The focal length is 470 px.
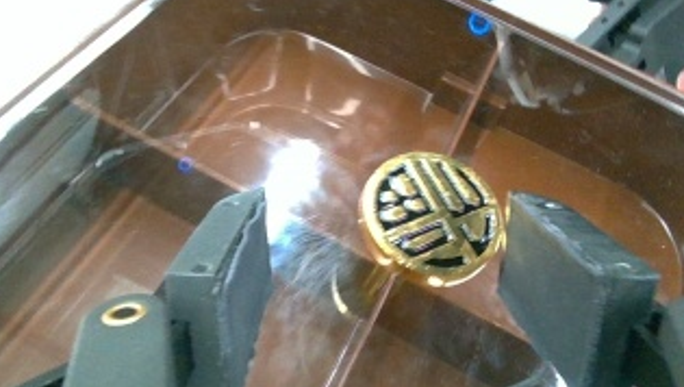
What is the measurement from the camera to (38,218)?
16.9cm

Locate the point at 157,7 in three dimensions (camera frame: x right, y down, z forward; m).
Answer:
(-0.069, -0.070, 0.177)

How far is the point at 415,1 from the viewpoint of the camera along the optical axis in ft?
0.668

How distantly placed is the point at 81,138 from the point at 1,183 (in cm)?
3.0

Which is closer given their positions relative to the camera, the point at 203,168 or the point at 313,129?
the point at 203,168

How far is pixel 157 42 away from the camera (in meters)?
0.186

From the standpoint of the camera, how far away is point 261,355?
171 millimetres

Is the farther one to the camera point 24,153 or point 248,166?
point 248,166

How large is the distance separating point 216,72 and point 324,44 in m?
0.058

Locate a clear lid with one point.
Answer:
(213, 103)

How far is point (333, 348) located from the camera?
0.175 metres

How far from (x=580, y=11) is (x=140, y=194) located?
0.941 ft

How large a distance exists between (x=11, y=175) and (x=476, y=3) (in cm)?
18.3

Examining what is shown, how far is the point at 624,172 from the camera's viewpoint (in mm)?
220

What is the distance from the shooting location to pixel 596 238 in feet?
0.257

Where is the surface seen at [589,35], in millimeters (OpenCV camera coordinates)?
(114, -73, 216)

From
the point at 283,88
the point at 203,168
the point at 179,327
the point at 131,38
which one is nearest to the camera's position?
the point at 179,327

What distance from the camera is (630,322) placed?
0.228 feet
